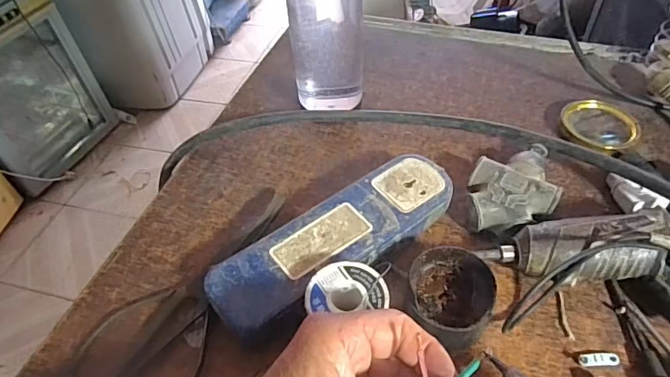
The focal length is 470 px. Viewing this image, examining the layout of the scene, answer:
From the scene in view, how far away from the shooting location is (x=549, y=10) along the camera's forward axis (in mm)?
1603

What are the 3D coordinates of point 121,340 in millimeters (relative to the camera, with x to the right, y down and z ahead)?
(-151, 107, 334)

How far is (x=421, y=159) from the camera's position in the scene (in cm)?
39.4

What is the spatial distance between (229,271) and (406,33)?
15.58 inches

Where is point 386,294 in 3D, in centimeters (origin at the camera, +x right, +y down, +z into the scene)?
(3.2, 6.7, 29.8)

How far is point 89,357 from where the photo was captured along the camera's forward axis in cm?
32.7

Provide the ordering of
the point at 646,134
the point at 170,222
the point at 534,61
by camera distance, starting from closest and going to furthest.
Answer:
the point at 170,222, the point at 646,134, the point at 534,61

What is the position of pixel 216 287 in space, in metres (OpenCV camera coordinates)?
(-0.080, 0.068, 0.322)

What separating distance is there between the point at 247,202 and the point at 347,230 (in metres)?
0.108

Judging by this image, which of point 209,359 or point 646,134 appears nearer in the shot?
point 209,359

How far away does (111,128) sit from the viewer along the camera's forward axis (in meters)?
1.669

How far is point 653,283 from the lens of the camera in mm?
321

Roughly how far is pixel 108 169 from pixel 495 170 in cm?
148.7

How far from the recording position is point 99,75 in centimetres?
157.8

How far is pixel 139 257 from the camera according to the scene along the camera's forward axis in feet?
1.243

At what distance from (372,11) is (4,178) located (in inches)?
46.24

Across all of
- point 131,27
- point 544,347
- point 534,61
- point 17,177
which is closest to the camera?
point 544,347

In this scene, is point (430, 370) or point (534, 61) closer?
point (430, 370)

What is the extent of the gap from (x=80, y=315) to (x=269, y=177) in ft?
0.601

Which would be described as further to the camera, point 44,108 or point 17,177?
point 44,108

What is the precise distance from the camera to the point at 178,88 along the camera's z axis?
70.77 inches

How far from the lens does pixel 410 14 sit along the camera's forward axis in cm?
142.2

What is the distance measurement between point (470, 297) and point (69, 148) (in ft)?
5.251
